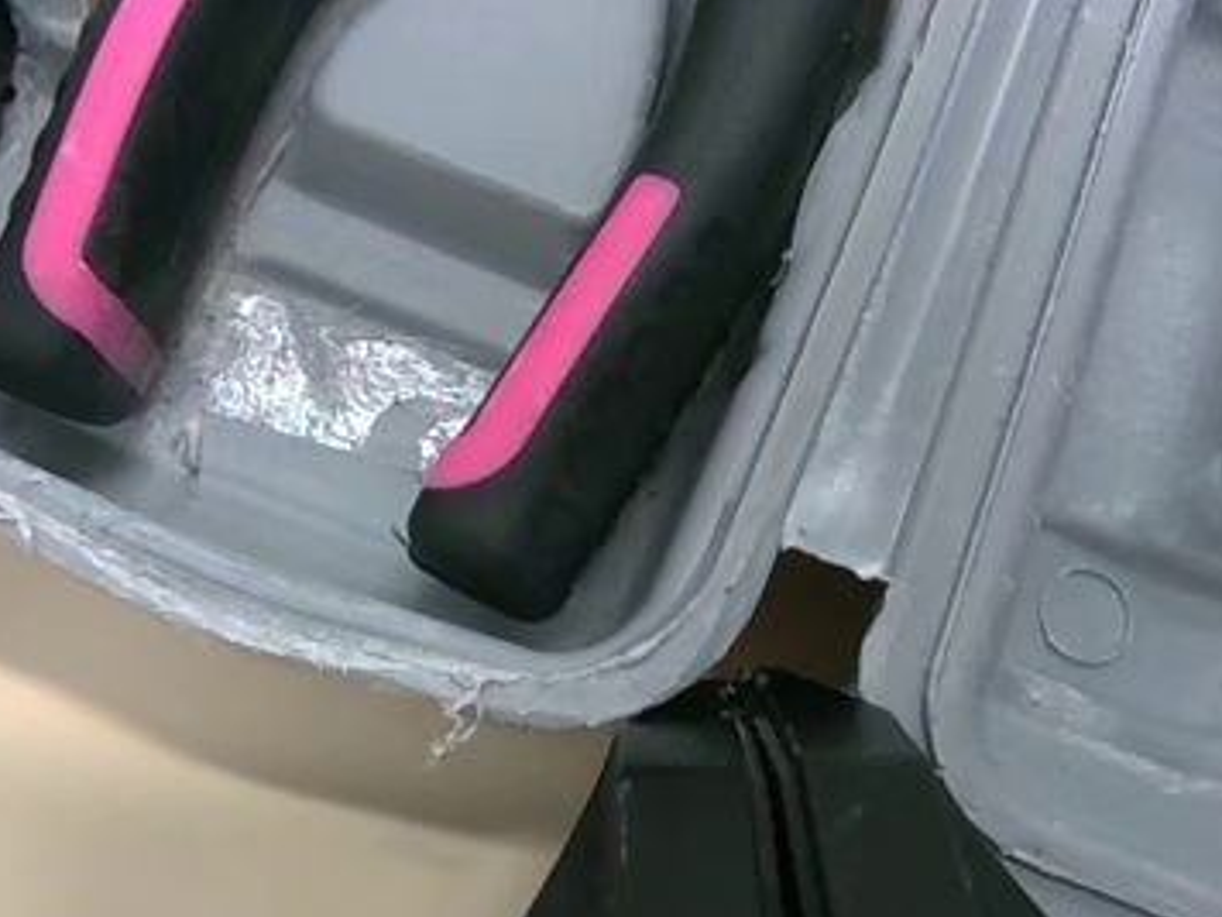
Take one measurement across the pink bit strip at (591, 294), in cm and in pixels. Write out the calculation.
Physical span ≈ 2.6 cm
Edge pixels: (458, 485), (671, 181)
Apparent span = √((671 − 458)² + (485 − 181)²) = 371 px
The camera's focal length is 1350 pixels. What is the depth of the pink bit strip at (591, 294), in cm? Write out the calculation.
Depth = focal length × physical span ÷ apparent span = 1350 × 2.6 ÷ 371 = 9.5 cm
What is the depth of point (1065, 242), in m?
0.099
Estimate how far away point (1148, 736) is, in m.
0.105
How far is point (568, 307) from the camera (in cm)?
9.0
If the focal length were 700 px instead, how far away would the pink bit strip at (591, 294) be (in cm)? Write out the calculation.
Depth = focal length × physical span ÷ apparent span = 700 × 2.6 ÷ 371 = 4.9 cm
